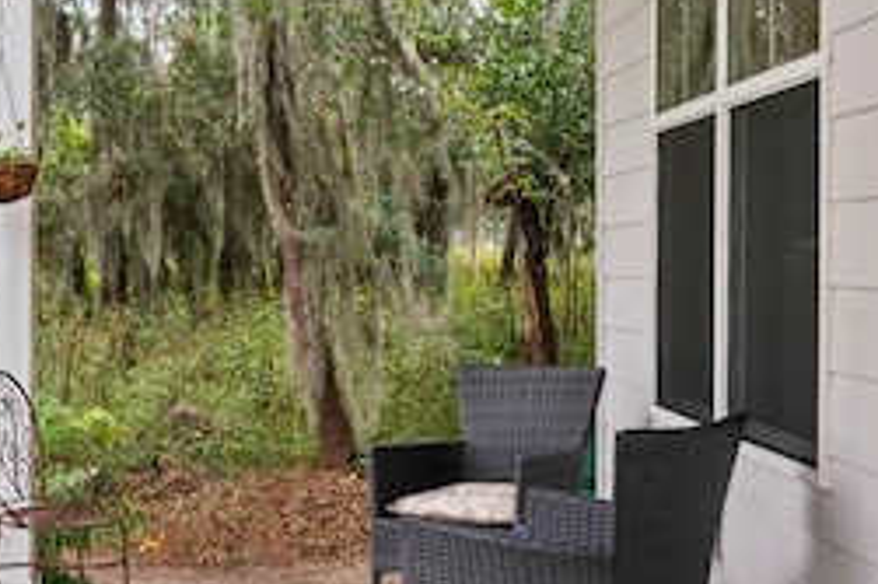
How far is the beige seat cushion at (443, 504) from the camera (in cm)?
364.5
